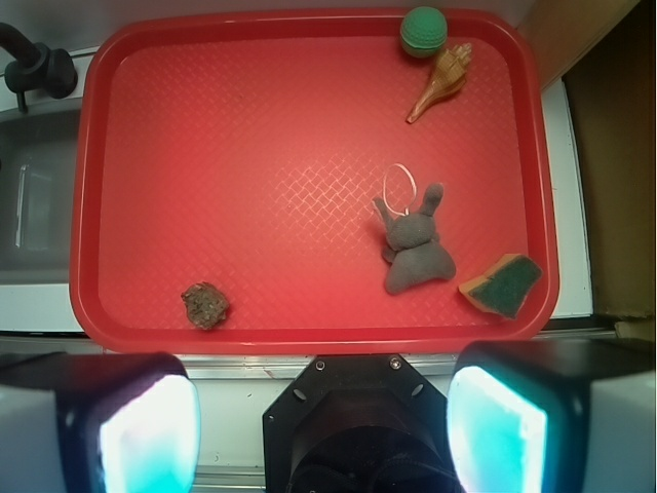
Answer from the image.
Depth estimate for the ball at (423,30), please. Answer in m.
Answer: Approximately 0.265 m.
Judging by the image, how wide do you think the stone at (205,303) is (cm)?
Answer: Approximately 3.2 cm.
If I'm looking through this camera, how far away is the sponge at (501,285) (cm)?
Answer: Approximately 25.0 cm.
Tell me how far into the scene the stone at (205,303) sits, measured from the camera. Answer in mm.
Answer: Approximately 261 mm.
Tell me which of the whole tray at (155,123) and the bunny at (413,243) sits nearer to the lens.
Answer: The bunny.
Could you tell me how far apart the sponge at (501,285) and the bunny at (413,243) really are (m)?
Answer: Approximately 0.076 m.
